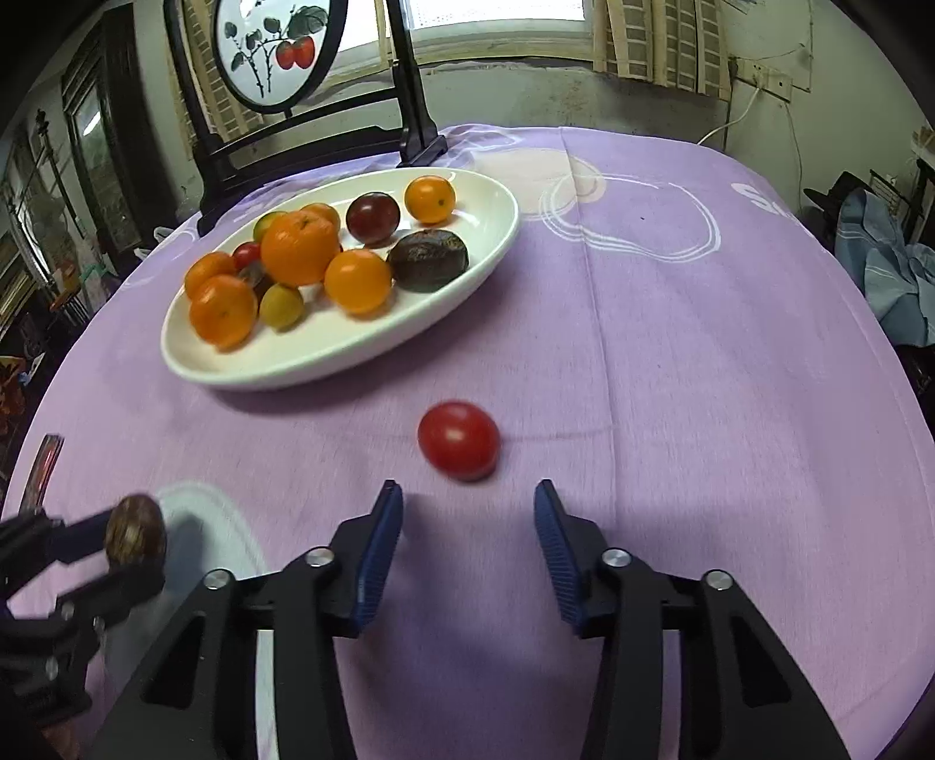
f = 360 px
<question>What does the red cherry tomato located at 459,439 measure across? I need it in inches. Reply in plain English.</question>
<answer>Maybe 1.2 in.</answer>
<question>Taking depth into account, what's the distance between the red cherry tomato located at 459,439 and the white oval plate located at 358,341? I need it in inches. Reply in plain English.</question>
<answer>Looks like 2.1 in.</answer>
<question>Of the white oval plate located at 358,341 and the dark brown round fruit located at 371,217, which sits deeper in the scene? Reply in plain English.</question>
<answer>The farther one is the dark brown round fruit.</answer>
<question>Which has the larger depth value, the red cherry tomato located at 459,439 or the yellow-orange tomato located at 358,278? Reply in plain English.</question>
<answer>That would be the yellow-orange tomato.</answer>
